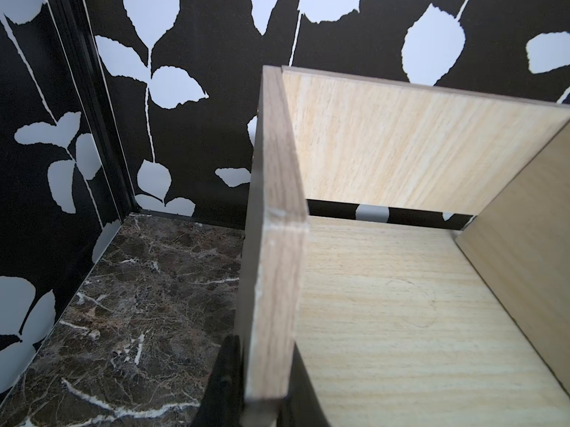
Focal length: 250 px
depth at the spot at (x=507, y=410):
14.8 centimetres
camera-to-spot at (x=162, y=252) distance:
46.1 centimetres
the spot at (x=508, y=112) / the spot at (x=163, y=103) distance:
41.6 centimetres
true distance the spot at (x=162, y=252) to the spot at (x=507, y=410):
47.5 centimetres
